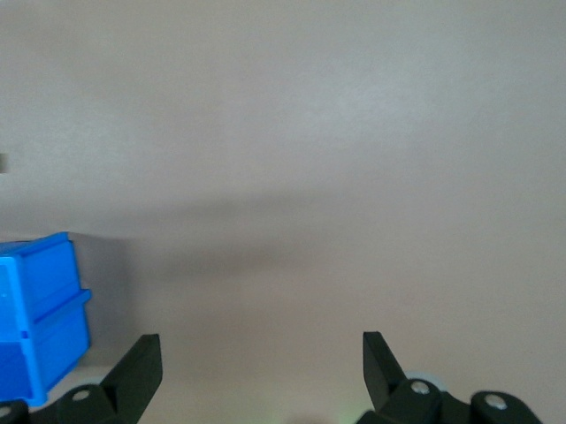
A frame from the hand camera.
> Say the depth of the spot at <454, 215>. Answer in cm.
Estimated at 58.6 cm.
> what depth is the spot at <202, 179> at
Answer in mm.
Roughly 607 mm from the viewpoint.
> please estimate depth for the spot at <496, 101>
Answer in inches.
Maybe 21.5 in.
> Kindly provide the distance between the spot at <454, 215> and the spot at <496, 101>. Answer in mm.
~196 mm
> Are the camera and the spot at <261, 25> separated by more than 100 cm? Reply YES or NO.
NO.
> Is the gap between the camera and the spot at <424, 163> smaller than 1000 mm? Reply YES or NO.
YES.
